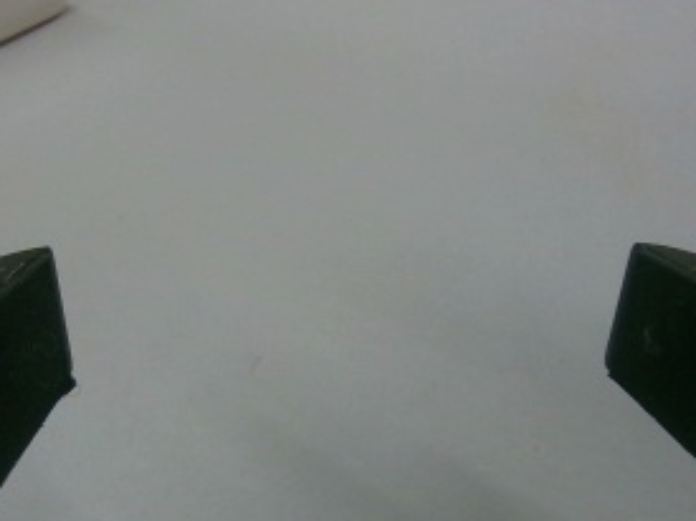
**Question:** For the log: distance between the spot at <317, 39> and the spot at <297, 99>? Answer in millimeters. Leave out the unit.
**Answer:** 75

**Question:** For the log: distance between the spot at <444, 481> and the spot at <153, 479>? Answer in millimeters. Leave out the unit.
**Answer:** 73

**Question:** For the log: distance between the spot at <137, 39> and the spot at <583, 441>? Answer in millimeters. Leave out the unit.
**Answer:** 367

